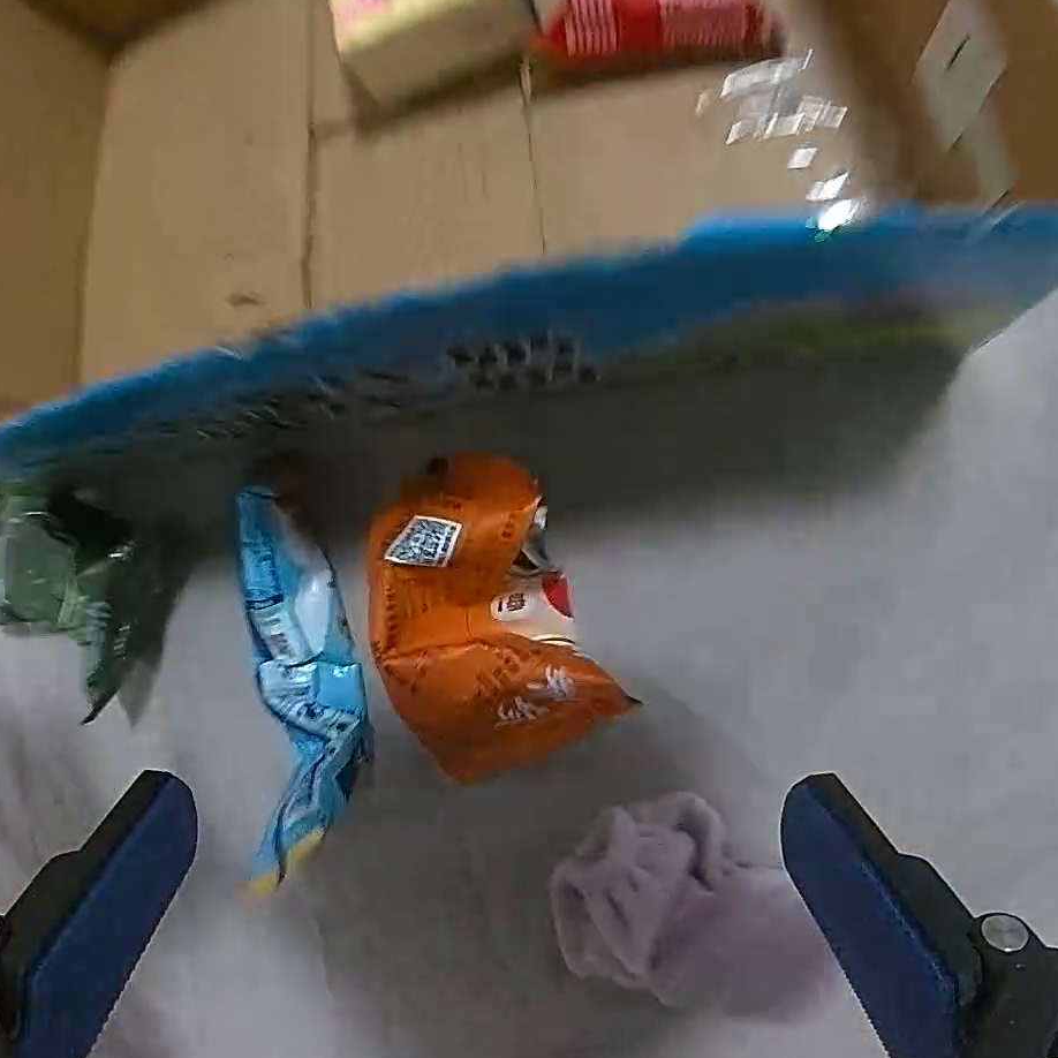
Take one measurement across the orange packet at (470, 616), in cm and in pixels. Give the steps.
Real size ≈ 5.8 cm
Opposite edges: (374, 660), (564, 575)
Apparent size = √((564 − 374)² + (660 − 575)²) = 208 px
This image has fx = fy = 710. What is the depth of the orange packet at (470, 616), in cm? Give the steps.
Depth = focal length × real size / apparent size = 710 × 5.8 / 208 = 19.8 cm
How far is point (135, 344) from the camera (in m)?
0.246
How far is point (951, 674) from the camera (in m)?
0.172
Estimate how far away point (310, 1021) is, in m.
0.243
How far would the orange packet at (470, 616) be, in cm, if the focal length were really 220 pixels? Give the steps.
Depth = focal length × real size / apparent size = 220 × 5.8 / 208 = 6.1 cm
